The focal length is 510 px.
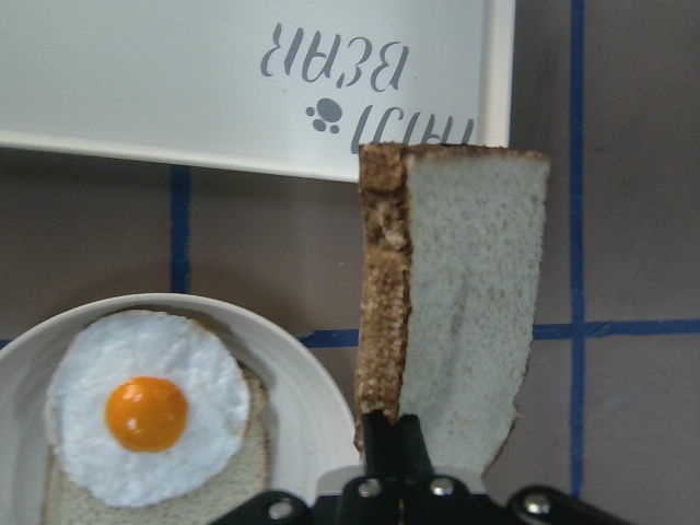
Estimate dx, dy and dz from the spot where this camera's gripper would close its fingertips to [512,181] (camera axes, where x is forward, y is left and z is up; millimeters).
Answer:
(2, -39, 84)

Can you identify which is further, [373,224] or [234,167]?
[234,167]

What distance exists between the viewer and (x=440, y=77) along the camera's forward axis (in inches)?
11.87

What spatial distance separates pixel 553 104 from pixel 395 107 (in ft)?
0.355

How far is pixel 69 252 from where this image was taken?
0.253 meters

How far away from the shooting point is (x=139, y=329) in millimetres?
238

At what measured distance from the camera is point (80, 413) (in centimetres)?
23.0

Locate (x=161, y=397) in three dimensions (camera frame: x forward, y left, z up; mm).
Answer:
(235, 88, -63)

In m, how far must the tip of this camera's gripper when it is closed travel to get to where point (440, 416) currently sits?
0.019

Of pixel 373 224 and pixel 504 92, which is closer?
pixel 373 224

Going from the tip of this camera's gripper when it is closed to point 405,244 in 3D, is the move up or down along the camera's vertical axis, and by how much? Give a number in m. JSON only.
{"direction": "up", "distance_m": 0.063}

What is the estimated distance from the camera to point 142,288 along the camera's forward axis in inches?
10.32

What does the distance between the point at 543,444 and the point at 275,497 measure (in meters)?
0.264

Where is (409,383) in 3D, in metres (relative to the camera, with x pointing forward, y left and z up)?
(0.152, -0.017, -0.036)

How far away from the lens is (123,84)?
0.844 ft

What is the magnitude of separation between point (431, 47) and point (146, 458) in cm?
26.8

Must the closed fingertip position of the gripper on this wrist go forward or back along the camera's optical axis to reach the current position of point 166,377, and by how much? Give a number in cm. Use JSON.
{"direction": "forward", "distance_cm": 7.9}

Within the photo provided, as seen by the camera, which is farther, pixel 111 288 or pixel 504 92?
pixel 504 92

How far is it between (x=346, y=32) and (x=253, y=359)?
18.9 cm

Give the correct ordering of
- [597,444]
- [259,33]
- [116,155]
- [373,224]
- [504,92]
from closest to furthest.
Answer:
[373,224], [116,155], [259,33], [504,92], [597,444]

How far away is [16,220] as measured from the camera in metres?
0.247

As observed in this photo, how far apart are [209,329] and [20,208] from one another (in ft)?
0.358

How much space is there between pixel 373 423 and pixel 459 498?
1.72 inches

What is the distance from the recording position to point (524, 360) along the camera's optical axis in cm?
18.5

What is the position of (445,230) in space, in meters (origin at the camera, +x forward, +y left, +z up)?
(0.149, -0.027, 0.009)

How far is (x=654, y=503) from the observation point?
346mm

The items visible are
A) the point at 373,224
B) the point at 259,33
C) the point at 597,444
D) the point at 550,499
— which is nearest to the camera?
the point at 550,499
